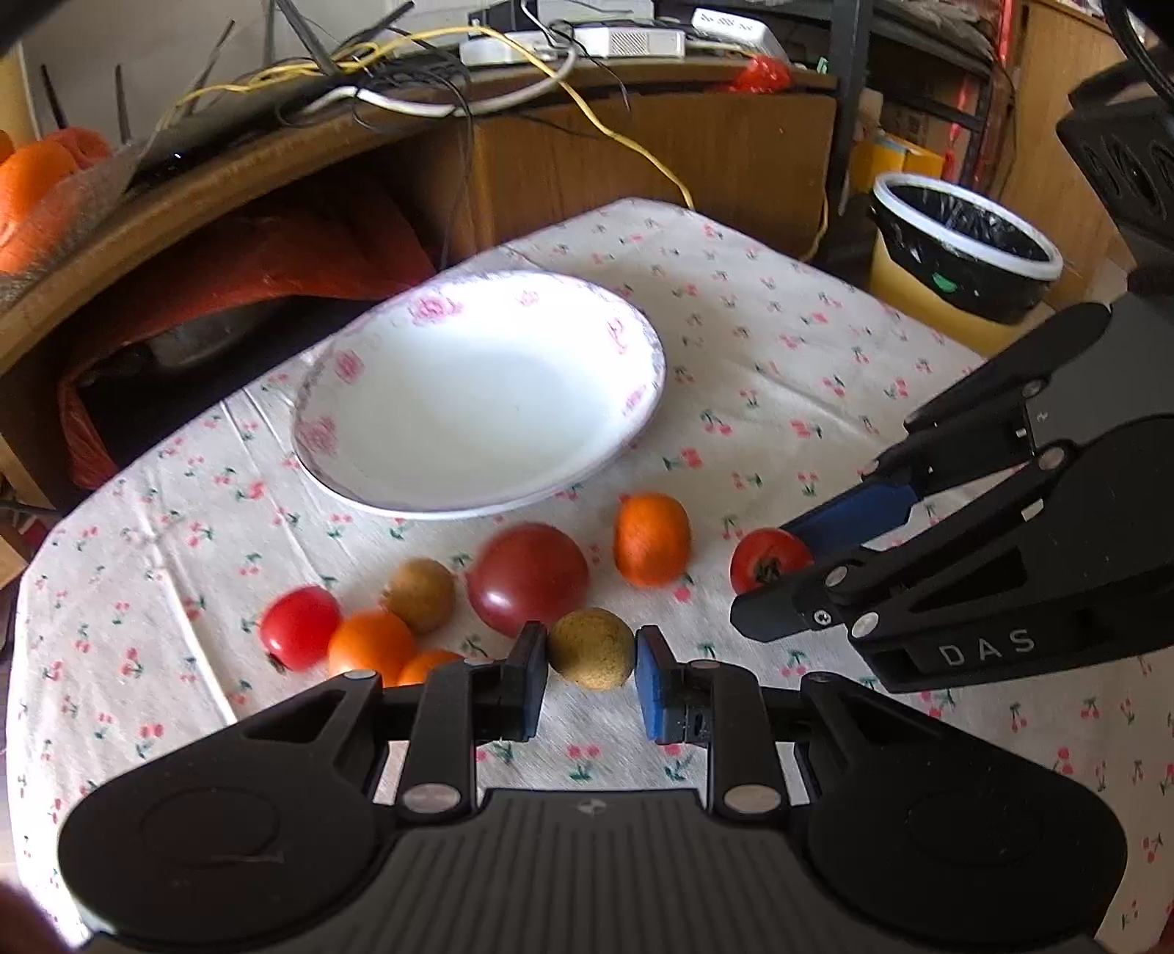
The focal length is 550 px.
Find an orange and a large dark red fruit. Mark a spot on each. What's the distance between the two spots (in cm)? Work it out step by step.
Orange: pixel (650, 544), depth ≈ 18.9 cm
Large dark red fruit: pixel (527, 574), depth ≈ 17.4 cm
Offset across the image ≈ 4.2 cm
Depth offset = 18.9 - 17.4 = 1.5 cm
Total distance = sqrt(offset across the image^2 + depth offset^2) = sqrt(4.2^2 + 1.5^2) = 4.5 cm
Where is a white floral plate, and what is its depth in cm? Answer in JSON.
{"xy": [475, 395], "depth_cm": 26.9}
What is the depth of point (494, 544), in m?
0.18
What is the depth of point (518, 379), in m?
0.28
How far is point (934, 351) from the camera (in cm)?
28.4
